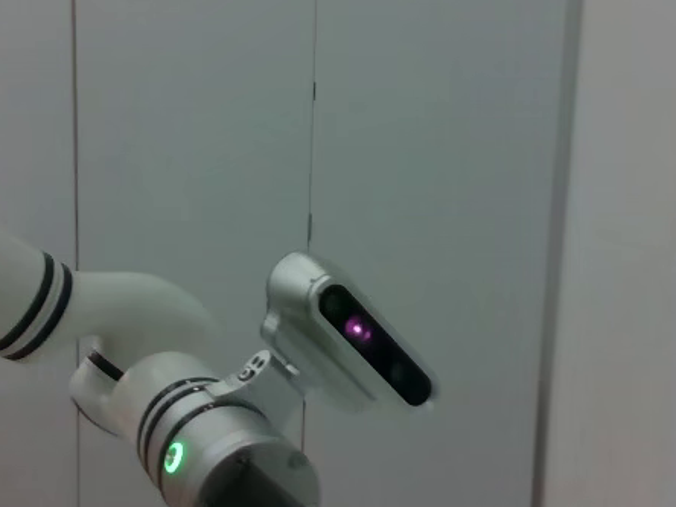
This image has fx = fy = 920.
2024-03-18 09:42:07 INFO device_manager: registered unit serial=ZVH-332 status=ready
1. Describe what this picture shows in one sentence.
A pale robot arm with dark bands and a glowing green ring holds a silver camera-like device in front of a plain, light grey panelled wall.
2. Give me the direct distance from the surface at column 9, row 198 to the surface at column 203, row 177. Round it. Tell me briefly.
Roughly 0.3 m.
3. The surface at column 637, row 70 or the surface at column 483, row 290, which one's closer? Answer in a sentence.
The closer one is the surface at column 637, row 70.
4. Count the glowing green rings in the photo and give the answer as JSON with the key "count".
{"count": 1}
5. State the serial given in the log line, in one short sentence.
The serial is ZVH-332.
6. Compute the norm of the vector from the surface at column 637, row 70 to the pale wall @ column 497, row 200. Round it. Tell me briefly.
approx 0.3 m
